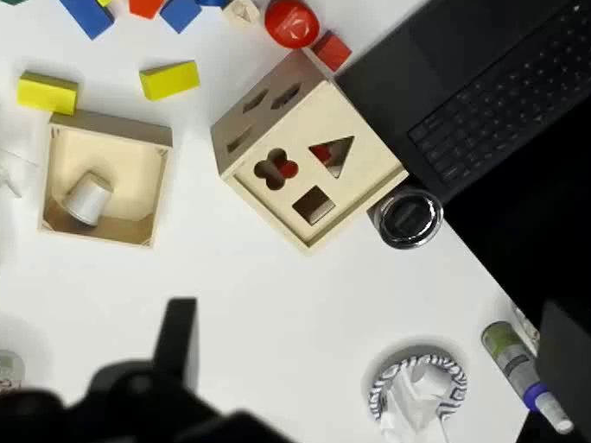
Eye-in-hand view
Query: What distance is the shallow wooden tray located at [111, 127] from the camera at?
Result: It's about 0.693 m away.
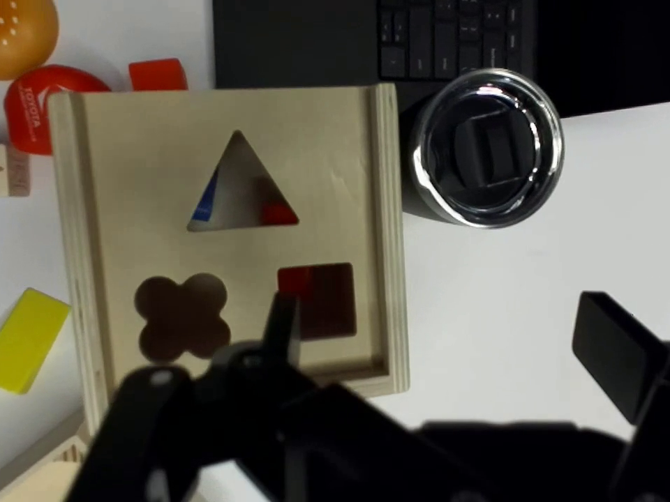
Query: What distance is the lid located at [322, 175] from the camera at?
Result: It's about 0.224 m away.
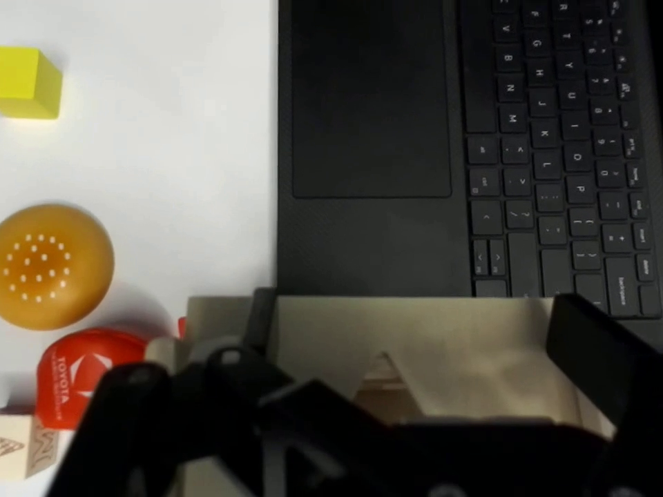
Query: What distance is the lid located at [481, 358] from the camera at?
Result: It's about 0.165 m away.
